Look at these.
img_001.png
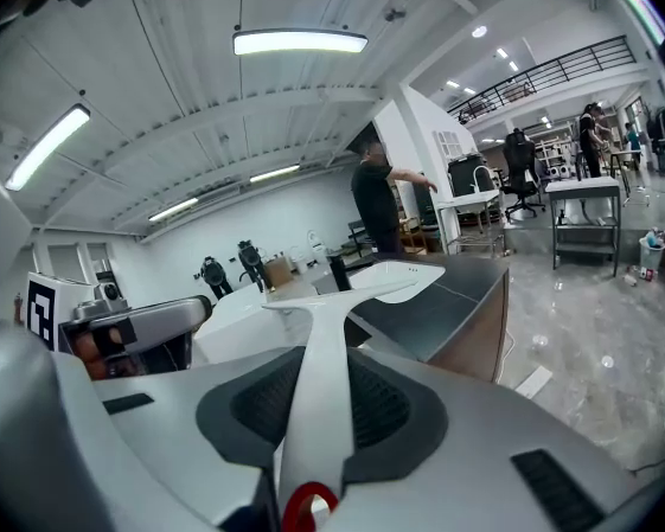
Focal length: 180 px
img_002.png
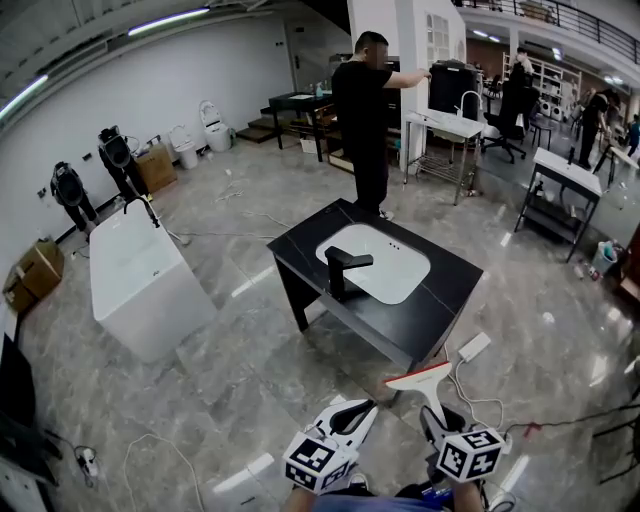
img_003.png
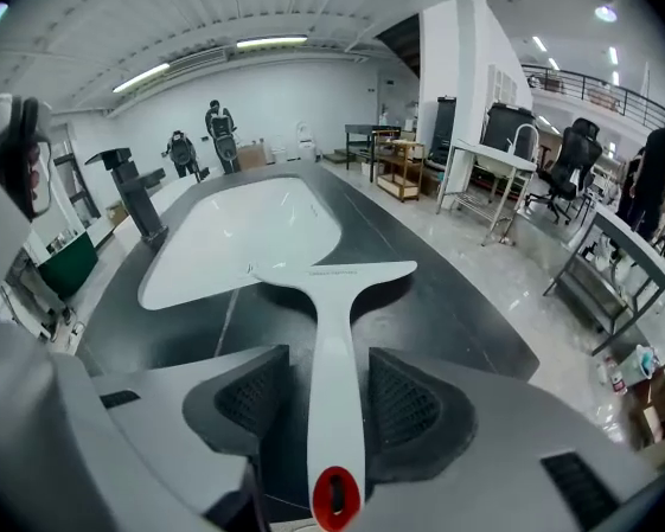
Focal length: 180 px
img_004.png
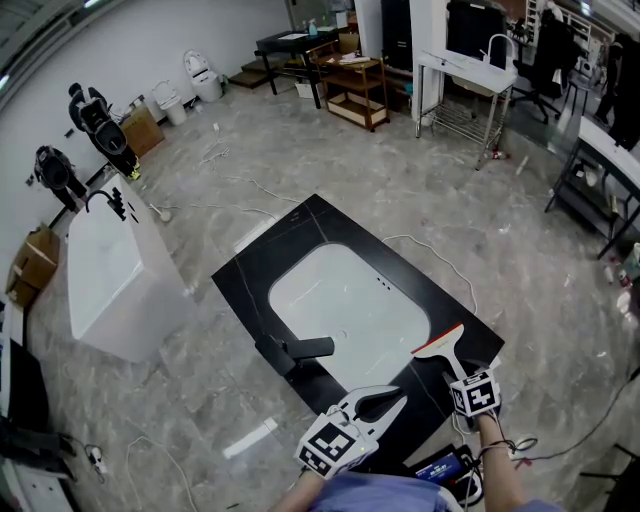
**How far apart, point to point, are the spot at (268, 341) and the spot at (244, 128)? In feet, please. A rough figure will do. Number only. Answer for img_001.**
10

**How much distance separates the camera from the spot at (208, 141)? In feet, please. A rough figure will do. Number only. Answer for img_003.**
11

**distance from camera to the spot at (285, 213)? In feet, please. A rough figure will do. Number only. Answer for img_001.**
17

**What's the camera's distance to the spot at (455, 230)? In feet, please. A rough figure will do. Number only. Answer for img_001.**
8

